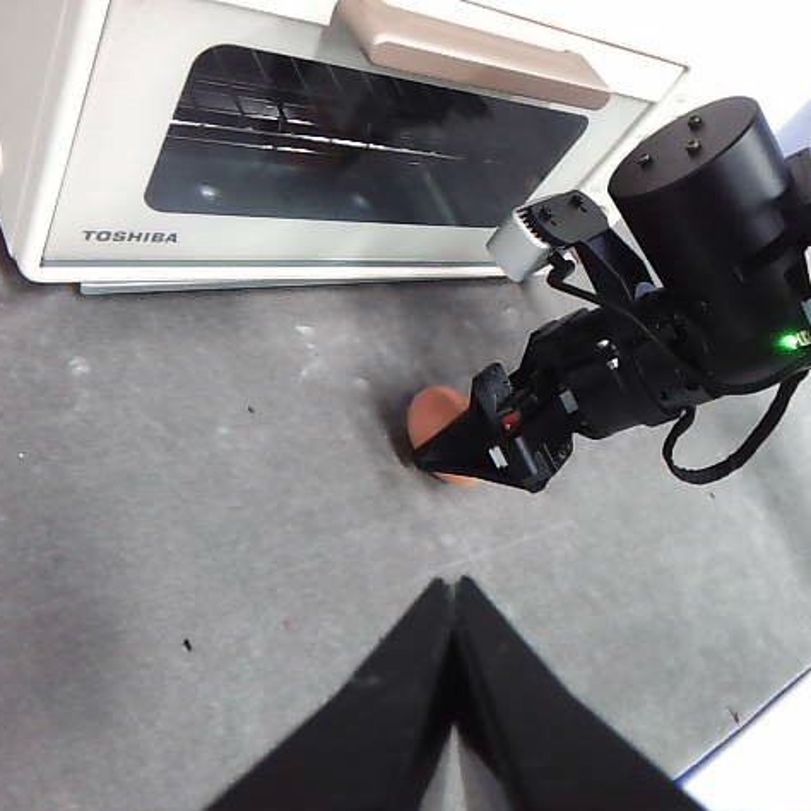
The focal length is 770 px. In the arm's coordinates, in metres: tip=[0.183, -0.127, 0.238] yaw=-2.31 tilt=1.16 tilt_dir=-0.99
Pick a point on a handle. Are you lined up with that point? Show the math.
Handle: pixel (397, 38)
Where the gripper would land if lowered straight down: below the picture
Gap right in the picture ≈ -0.015 m
Gap up in the picture ≈ 0.217 m
Picture right, in the arm's axes = (cos(yaw), sin(yaw)) = (cos(-2.31), sin(-2.31)) = (-0.674, -0.739)
Picture up, in the arm's axes = (-sin(yaw), cos(yaw)) = (0.739, -0.674)
Move = gap right × picture right + gap up × picture up = -0.015 × (-0.674, -0.739) + 0.217 × (0.739, -0.674) = (0.170, -0.135) m
Target = tip + move = (0.183, -0.127) + (0.170, -0.135) = (0.353, -0.262) m
Distance to move = √(0.170² + (-0.135)²) = 0.217 m
Lined up (within 0.02 m)? 0.217 ≥ 0.02, so no
